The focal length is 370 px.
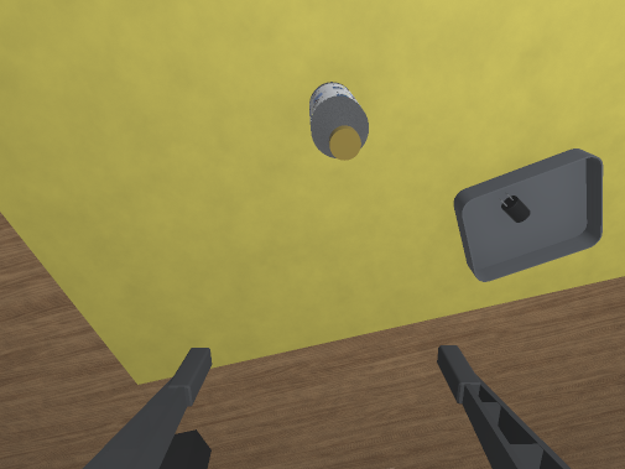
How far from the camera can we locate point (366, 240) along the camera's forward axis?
24.85 inches

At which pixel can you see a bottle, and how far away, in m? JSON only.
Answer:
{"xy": [334, 119], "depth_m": 0.374}

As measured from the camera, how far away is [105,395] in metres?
2.06

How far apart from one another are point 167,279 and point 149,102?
0.29 m

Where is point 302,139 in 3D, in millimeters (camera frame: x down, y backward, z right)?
(-138, -548, -13)

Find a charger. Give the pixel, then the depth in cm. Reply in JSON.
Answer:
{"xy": [515, 208], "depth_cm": 57.3}

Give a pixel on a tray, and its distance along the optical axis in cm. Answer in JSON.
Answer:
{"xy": [550, 223], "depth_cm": 61.9}

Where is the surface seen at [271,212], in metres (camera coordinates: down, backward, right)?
(-0.035, -0.603, -0.065)

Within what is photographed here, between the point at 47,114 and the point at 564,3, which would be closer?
the point at 564,3

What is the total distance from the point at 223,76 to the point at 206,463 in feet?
7.90

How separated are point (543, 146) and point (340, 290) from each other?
0.40 m

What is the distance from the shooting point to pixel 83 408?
2106mm

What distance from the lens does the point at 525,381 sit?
2.10 meters

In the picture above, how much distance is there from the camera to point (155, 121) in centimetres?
53.4

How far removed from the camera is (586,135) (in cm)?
55.1

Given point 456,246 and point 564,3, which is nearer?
point 564,3

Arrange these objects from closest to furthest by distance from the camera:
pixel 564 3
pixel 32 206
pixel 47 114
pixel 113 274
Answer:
pixel 564 3 → pixel 47 114 → pixel 32 206 → pixel 113 274

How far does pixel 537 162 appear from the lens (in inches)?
22.31

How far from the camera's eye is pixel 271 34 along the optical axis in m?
0.48

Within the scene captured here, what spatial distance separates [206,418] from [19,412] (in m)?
1.02
